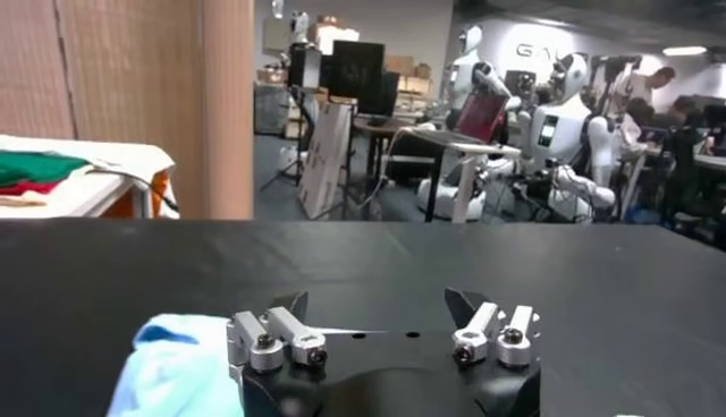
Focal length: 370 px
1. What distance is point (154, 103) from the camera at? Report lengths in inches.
approximately 63.8 in
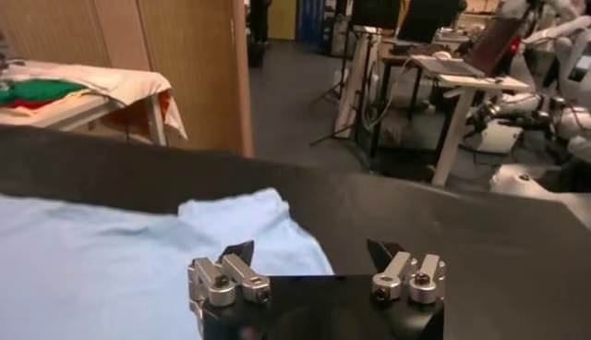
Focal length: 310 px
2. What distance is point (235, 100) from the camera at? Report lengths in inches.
approximately 80.4 in
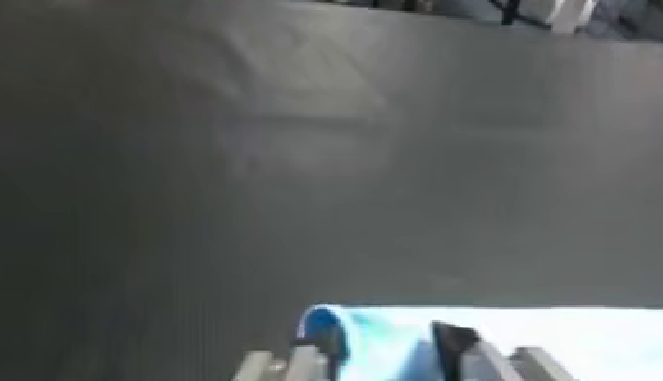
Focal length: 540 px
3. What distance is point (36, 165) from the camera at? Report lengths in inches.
approximately 11.6 in
